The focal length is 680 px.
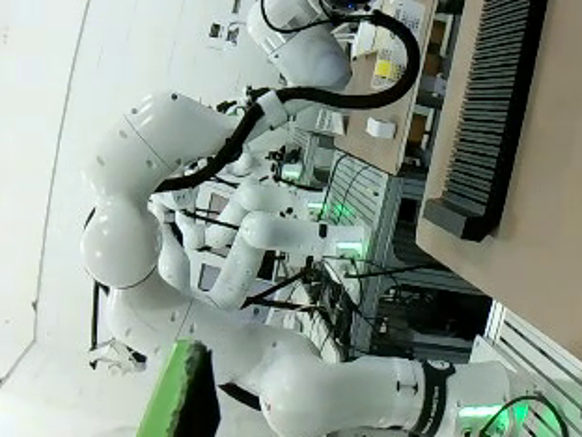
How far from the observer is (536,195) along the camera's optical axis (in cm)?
76.2

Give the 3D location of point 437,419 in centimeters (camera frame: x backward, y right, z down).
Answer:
(-99.6, 22.0, 31.4)

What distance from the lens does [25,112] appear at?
4955 mm

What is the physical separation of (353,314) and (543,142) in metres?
1.41

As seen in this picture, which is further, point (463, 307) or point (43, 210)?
point (43, 210)

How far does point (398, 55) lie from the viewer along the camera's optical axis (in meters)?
2.09

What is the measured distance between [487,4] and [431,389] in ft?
1.96

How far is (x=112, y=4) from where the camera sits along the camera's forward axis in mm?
4896

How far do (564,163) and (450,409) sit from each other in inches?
18.08

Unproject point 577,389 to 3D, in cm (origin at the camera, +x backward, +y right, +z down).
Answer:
(-85.3, 38.9, 24.4)

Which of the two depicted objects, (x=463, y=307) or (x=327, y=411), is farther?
(x=463, y=307)

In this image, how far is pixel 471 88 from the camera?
38.37 inches

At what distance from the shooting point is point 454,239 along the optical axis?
1.00 metres

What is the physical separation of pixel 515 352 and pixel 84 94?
180.42 inches

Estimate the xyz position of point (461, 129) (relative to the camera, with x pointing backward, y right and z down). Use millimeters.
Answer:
(-978, 255, -132)

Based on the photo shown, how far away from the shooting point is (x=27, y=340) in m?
5.20

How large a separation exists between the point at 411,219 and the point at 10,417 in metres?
3.05

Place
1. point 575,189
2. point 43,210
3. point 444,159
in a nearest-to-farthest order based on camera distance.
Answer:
point 575,189 < point 444,159 < point 43,210

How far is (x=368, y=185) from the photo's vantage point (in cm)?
227.3

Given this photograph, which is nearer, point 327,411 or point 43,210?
point 327,411

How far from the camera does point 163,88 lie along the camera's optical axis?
508.5 centimetres

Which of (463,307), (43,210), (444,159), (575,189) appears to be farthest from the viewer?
(43,210)

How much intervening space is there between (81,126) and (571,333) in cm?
487.8
